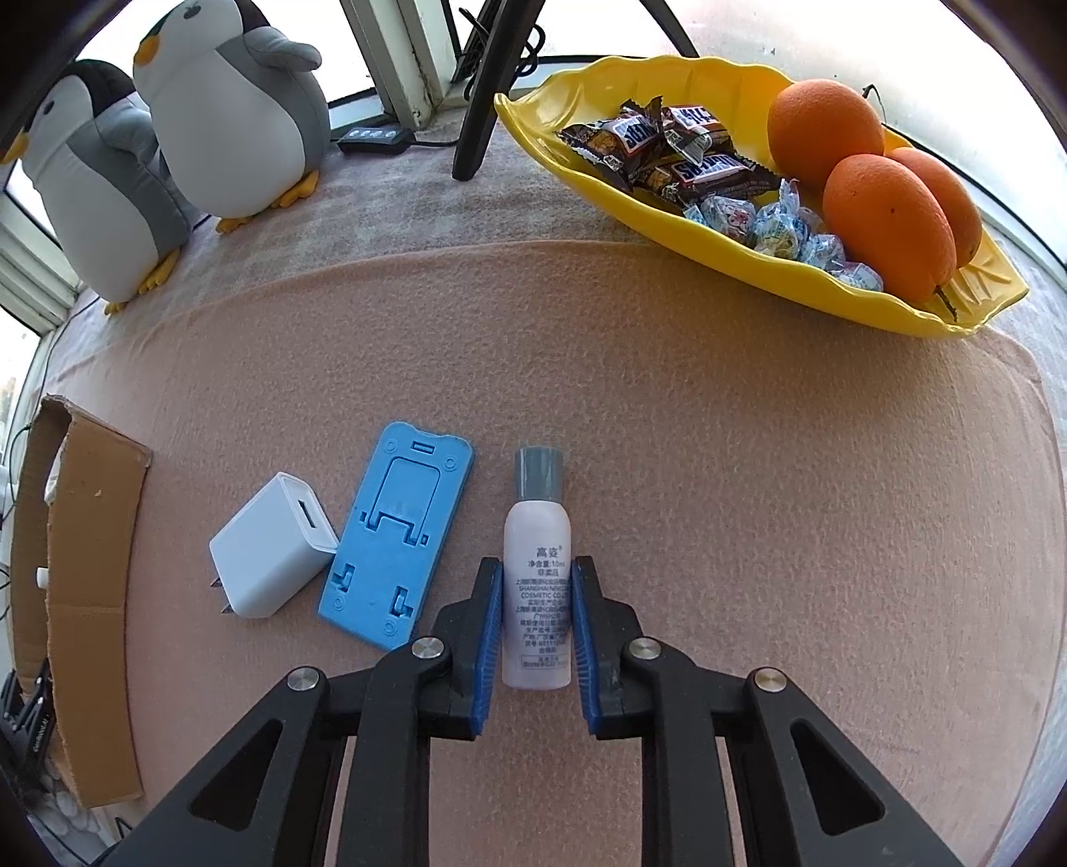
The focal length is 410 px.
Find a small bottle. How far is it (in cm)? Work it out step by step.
Pixel: (538, 566)
Edges: (503, 568), (570, 569)
Size in the image = √((570 − 503)² + (569 − 568)²) = 67 px
True size ≈ 1.8 cm
Depth = focal length × true size ÷ size in the image = 410 × 1.8 ÷ 67 = 11.0 cm
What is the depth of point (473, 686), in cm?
6.9
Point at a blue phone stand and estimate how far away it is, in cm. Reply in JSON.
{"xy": [398, 543], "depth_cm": 13.0}
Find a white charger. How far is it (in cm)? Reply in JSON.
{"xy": [273, 545], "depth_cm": 11.8}
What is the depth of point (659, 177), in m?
0.146
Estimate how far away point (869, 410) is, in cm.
12.9
